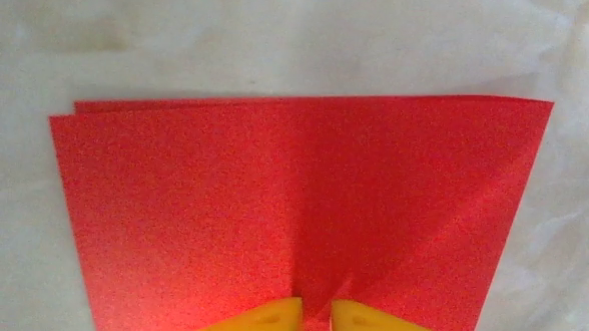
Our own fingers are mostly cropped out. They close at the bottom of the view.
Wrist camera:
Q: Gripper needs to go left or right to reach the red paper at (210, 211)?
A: left
